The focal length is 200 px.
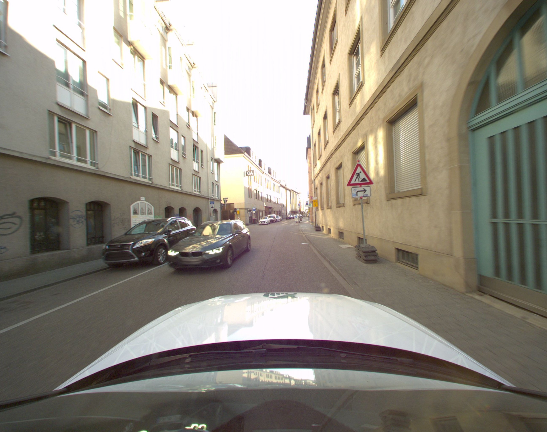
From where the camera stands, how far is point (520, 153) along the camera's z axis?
281cm

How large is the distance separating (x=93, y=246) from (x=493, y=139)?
1194cm

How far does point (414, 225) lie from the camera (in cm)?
478

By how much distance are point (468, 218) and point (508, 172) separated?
2.98 feet

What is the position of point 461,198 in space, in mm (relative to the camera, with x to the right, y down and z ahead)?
(3215, -274, 3571)

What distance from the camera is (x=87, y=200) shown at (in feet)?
26.2

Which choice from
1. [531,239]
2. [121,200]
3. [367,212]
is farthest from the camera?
[121,200]

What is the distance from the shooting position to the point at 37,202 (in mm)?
6660

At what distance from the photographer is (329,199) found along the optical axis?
14487mm

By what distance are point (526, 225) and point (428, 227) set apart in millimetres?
1539

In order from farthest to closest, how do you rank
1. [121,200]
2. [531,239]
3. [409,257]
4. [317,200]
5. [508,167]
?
1. [317,200]
2. [121,200]
3. [409,257]
4. [508,167]
5. [531,239]

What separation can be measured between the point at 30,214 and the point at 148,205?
17.3 feet

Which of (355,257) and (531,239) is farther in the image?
(355,257)

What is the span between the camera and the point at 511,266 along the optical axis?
9.70ft

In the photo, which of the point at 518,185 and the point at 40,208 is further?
the point at 40,208

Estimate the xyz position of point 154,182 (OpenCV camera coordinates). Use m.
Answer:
(-7.21, -1.84, 12.01)

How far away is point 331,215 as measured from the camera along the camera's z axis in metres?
13.2

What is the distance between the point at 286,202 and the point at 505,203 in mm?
73890

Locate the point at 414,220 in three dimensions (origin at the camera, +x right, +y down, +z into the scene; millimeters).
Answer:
(3206, 130, 4798)

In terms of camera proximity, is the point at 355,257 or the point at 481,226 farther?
the point at 355,257

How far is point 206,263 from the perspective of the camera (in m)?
6.01

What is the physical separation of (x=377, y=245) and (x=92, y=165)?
11.4 m

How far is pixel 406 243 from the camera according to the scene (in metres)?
5.14
